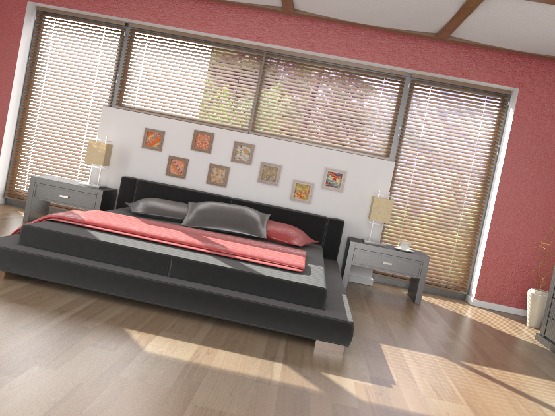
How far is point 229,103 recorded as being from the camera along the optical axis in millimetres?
5906

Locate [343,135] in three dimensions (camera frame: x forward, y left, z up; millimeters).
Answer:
(5856, -660, 727)

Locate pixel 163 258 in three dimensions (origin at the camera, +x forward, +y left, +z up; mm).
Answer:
(3398, 664, -295)

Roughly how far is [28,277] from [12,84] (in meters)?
3.14

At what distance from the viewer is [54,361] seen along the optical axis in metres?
2.33

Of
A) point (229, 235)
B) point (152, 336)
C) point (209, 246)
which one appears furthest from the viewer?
point (229, 235)

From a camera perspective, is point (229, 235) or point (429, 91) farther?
point (429, 91)

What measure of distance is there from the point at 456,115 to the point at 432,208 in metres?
0.95

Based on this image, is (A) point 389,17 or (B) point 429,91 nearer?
(A) point 389,17

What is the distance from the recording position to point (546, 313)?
15.1ft

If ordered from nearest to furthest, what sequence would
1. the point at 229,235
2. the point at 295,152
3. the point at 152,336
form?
the point at 152,336
the point at 229,235
the point at 295,152

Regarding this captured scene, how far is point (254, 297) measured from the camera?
332cm

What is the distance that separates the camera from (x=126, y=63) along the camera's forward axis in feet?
19.5

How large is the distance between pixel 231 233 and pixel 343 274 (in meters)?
1.10

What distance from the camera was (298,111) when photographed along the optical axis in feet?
19.4

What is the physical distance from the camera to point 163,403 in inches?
84.8

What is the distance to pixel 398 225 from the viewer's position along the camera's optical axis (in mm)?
5868

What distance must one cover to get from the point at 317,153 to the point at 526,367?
2.67 metres

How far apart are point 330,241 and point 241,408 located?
328cm

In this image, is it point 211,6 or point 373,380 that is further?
point 211,6

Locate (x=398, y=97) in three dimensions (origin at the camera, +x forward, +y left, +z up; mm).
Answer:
(5832, -1202, 1098)

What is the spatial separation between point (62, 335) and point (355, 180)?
3512 mm

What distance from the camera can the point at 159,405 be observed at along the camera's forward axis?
6.99 ft
